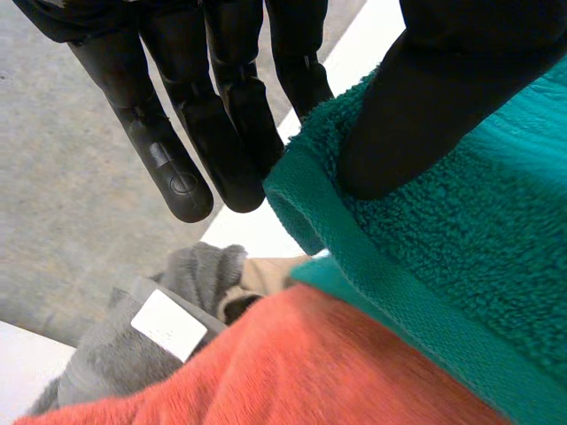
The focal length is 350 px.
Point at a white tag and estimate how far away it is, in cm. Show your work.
Position in the image: (162, 320)
Edges: (143, 306), (196, 345)
Size in pixels = √((196 − 143)² + (345 − 306)²) = 66 px
Actual size ≈ 4.6 cm
Depth = focal length × actual size / size in pixels = 350 × 4.6 / 66 = 24.4 cm
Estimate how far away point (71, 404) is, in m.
0.225
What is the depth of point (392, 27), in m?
0.485
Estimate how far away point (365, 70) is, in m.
0.472
